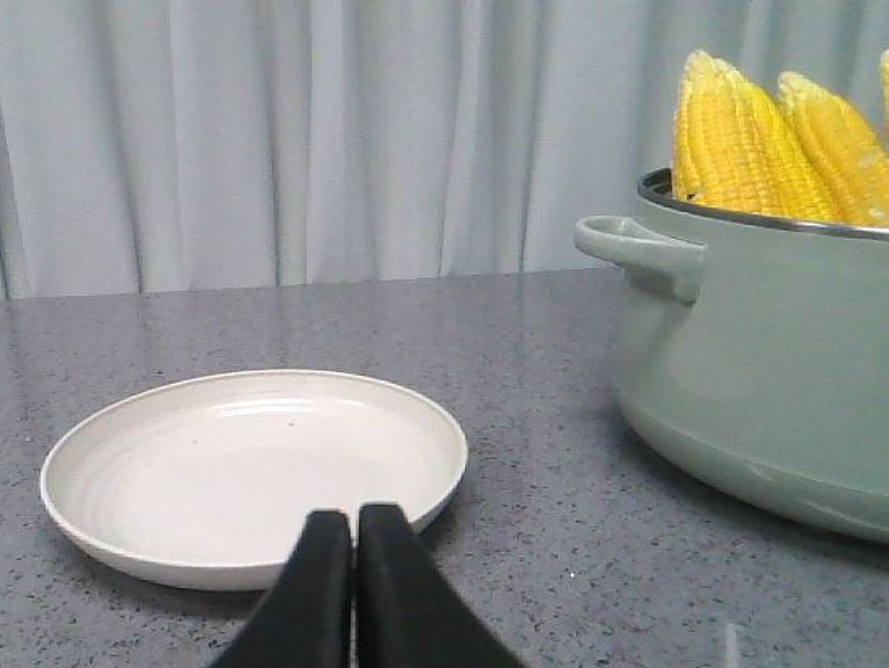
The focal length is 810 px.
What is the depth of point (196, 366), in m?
0.576
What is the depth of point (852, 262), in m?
0.298
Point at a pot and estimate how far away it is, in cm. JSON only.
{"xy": [751, 374], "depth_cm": 33.1}
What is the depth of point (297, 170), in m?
0.763
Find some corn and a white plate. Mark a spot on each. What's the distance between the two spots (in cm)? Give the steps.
Corn: at (842, 146), depth ≈ 43.8 cm
White plate: at (190, 482), depth ≈ 40.0 cm
Difference across the image ≈ 38.6 cm
Depth difference = 43.8 - 40.0 = 3.8 cm
Straight-line distance = √(difference across the image² + depth difference²) = √(38.6² + 3.8²) = 38.8 cm
